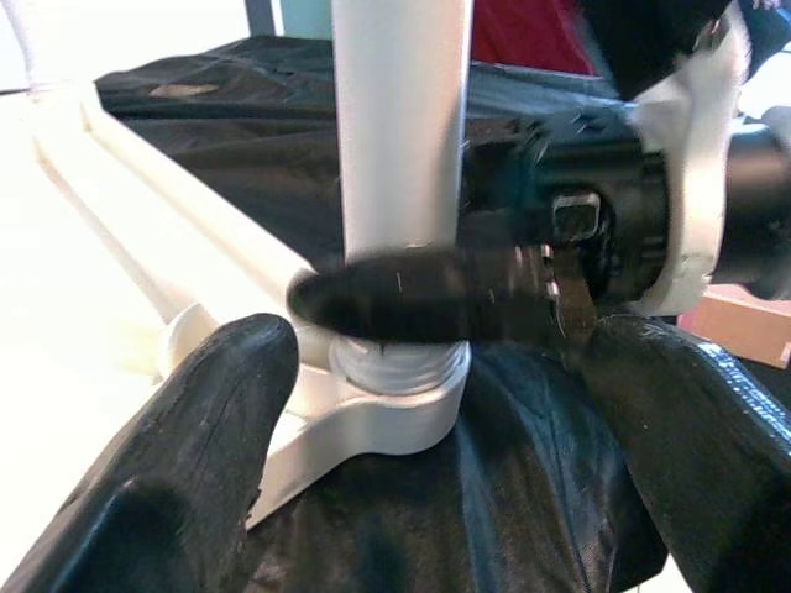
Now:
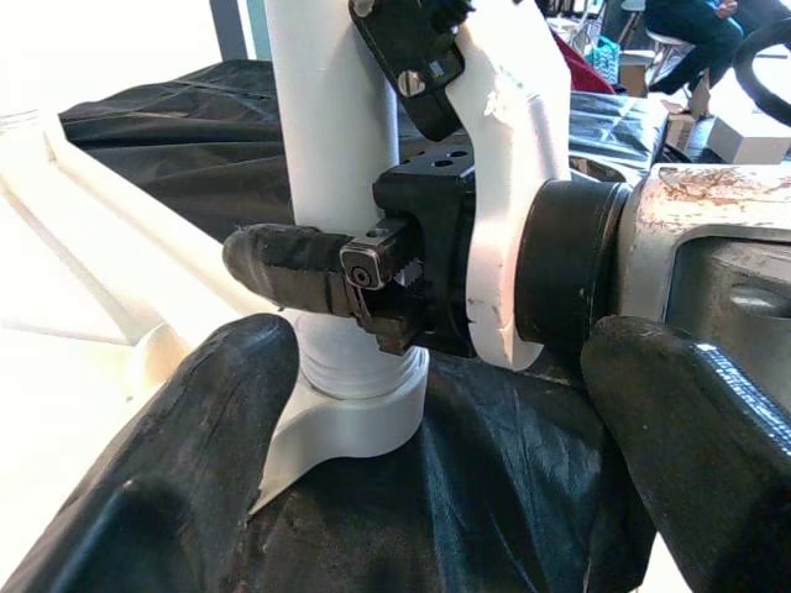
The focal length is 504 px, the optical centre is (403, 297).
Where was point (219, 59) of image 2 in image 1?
[247, 34]
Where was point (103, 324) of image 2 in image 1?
[135, 300]
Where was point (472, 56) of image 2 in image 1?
moved
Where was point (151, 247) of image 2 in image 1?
[183, 222]
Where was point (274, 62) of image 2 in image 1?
[333, 36]
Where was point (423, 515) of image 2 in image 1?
[456, 510]
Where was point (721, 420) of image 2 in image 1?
on the gripper
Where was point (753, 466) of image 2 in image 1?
on the gripper
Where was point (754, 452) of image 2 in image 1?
on the gripper
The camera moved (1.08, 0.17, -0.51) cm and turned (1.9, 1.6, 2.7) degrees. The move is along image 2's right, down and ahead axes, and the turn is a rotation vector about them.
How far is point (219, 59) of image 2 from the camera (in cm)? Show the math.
In image 1: (247, 34)
Lens distortion: small
With the camera's turn undone = (247, 34) rotated by (-1.9, -1.6, -2.7) degrees = (222, 60)
Disparity in x = 222 - 219 = 3 px, too small to triangulate
Depth: about 80.0 cm
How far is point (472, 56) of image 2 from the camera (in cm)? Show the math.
In image 1: it moved, so can't triangulate
Depth: about 10.7 cm
